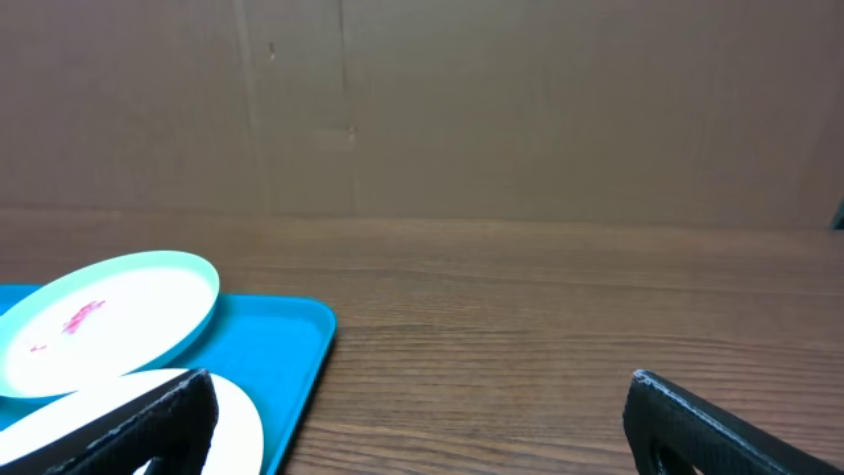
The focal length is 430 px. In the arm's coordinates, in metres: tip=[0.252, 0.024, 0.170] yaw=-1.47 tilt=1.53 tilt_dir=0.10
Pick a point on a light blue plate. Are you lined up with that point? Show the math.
Light blue plate: at (107, 317)
Going straight down, the gripper lands: below the image
Error right in the image ≈ -0.299 m
Error up in the image ≈ 0.254 m
Image right, in the arm's axes = (cos(yaw), sin(yaw)) = (cos(-1.47), sin(-1.47)) = (0.101, -0.995)
Image up, in the arm's axes = (-sin(yaw), cos(yaw)) = (0.995, 0.101)
Move = error right × image right + error up × image up = -0.299 × (0.101, -0.995) + 0.254 × (0.995, 0.101) = (0.223, 0.323) m
New position = tip + move = (0.252, 0.024) + (0.223, 0.323) = (0.475, 0.347) m
Length of the move = √(0.223² + 0.323²) = 0.393 m
Lined up (within 0.02 m)? 0.393 ≥ 0.02, so no
